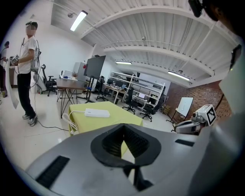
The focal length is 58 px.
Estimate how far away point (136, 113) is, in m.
2.686
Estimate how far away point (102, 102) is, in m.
0.808
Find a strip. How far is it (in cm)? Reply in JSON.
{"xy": [97, 113], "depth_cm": 47.0}
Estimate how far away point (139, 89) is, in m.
4.864
